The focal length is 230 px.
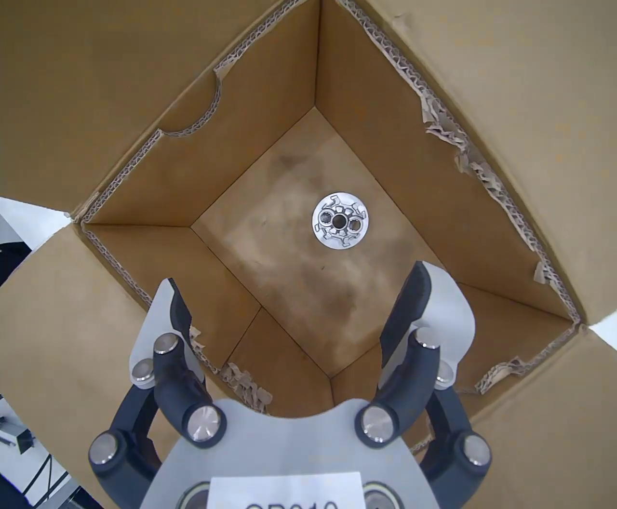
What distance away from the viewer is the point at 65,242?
151 mm

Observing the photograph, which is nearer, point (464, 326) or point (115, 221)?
point (464, 326)

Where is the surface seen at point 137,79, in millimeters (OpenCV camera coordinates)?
(-92, -97, 117)

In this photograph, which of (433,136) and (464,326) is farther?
(433,136)

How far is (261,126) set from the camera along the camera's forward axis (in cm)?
22.8

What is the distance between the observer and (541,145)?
0.129 meters

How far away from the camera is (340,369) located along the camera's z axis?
0.327m

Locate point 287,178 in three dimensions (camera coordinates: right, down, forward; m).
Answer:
(-0.023, -0.097, 0.290)

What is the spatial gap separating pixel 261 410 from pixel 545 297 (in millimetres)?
236

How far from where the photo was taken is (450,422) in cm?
7.4

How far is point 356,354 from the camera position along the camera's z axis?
32.4 centimetres

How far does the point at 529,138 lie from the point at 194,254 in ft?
0.986

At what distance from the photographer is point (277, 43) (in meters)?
0.151

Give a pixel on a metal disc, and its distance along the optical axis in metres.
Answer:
(340,221), 0.294 metres

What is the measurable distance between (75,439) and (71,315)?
8.7 cm

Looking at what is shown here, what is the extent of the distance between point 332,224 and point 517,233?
7.18 inches

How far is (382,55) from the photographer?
136 millimetres

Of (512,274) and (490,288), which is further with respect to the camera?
(490,288)

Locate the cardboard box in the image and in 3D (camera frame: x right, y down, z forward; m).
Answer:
(145, 158), at (-0.110, -0.067, 0.154)
